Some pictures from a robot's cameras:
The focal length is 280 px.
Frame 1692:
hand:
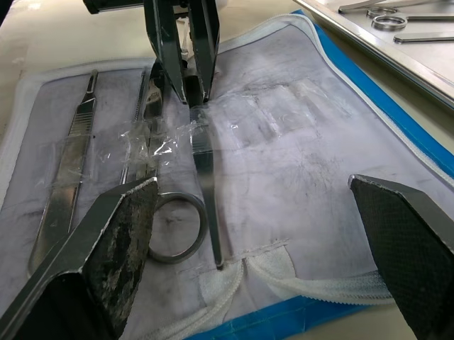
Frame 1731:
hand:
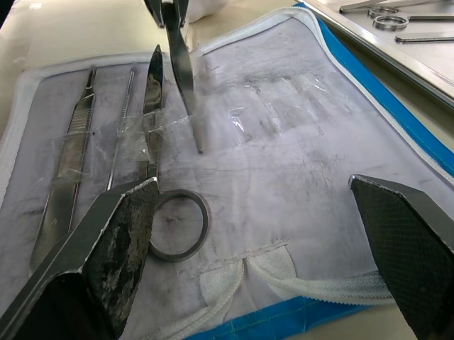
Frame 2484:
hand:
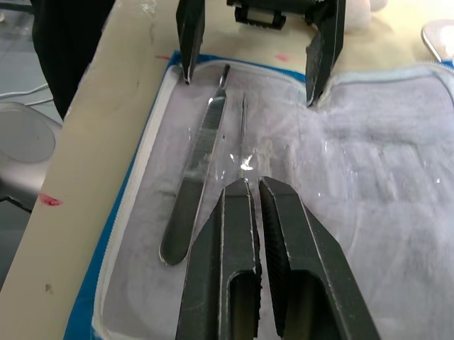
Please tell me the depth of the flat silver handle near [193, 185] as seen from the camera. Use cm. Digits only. 12.6
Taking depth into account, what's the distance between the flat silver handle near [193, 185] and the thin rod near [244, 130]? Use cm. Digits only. 4.2
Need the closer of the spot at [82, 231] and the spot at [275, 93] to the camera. spot at [82, 231]
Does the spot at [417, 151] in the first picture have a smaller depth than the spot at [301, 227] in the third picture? no
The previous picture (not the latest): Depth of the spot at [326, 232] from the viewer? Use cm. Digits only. 9.2
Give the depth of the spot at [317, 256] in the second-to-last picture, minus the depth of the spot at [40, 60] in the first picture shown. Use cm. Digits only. -10.3
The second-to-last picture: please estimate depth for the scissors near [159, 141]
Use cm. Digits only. 12.0
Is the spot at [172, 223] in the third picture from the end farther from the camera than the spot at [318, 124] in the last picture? no
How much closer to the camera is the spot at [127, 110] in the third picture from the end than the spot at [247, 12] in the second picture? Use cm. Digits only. 7.1
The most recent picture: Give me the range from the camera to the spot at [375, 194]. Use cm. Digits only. 13.2
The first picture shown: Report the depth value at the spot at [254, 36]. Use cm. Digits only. 17.0
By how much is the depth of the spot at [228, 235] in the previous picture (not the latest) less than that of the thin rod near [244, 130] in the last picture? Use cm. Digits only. 5.3
